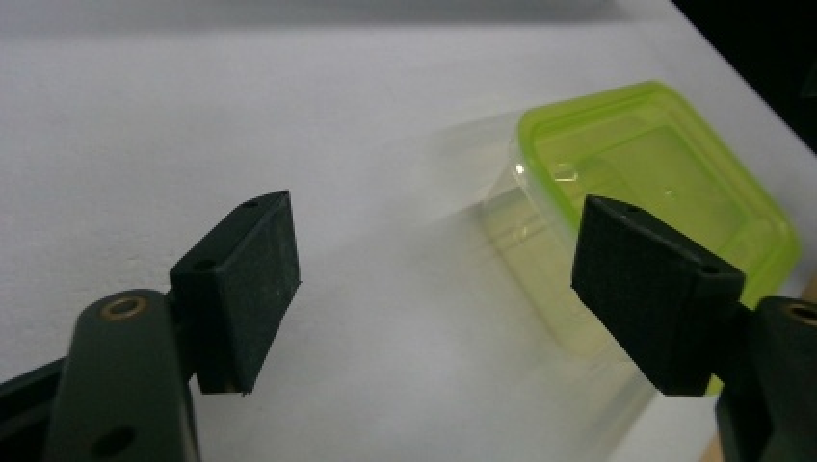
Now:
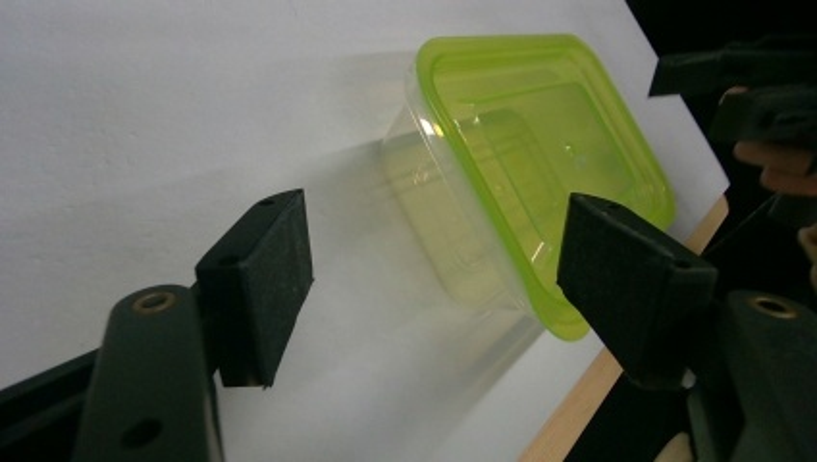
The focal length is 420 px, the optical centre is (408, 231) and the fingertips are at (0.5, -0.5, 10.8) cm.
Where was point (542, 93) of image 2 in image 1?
[634, 142]
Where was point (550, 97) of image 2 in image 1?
[642, 144]
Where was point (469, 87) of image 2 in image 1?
[564, 146]
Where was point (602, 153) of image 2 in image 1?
[705, 193]
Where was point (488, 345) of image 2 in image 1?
[608, 399]
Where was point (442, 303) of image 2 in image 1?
[556, 356]
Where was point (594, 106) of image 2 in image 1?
[689, 147]
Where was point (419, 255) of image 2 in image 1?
[528, 309]
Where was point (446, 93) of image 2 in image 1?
[544, 154]
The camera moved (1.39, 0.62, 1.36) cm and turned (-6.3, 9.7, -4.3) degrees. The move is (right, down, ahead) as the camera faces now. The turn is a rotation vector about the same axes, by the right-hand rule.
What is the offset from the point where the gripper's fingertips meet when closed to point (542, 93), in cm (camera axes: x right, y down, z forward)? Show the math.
Same point in image 1: (634, 142)
Lens distortion: small
Corrected for the turn = (634, 142) rotated by (6.3, -9.7, 4.3) degrees = (561, 115)
Parallax in y = 115 - 93 = 22 px
Pixels from centre = 115 - 231 = -116 px
Depth = (focal length * move down - pixels from centre * move ahead) / parallax = (420 * 0.62 - (-116) * 1.36) / 22 = (260.4 - (-157.76)) / 22 = 418.16 / 22 = 19.0 cm
Right of the camera = (x - centre x) * depth / focal length = (542 - 408) * 19.0 / 420 = 6.1 cm
Down from the camera = (y - centre y) * depth / focal length = (93 - 231) * 19.0 / 420 = -6.2 cm
Offset = (right, down, depth) - fingertips = (6.1, -6.2, 19.0) - (0.5, -0.5, 10.8) = (5.6, -5.7, 8.2) cm
Between the fingers? no
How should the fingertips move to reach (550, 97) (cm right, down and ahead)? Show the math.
Same point in image 1: (642, 144)
Lens distortion: small
Corrected for the turn = (642, 144) rotated by (6.3, -9.7, 4.3) degrees = (568, 118)
Parallax in y = 118 - 97 = 21 px
Pixels from centre = 118 - 231 = -113 px
Depth = (focal length * move down - pixels from centre * move ahead) / parallax = (420 * 0.62 - (-113) * 1.36) / 21 = (260.4 - (-153.68)) / 21 = 414.08 / 21 = 19.7 cm
Right of the camera = (x - centre x) * depth / focal length = (550 - 408) * 19.7 / 420 = 6.7 cm
Down from the camera = (y - centre y) * depth / focal length = (97 - 231) * 19.7 / 420 = -6.3 cm
Offset = (right, down, depth) - fingertips = (6.7, -6.3, 19.7) - (0.5, -0.5, 10.8) = (6.2, -5.8, 8.9) cm
Between the fingers? no
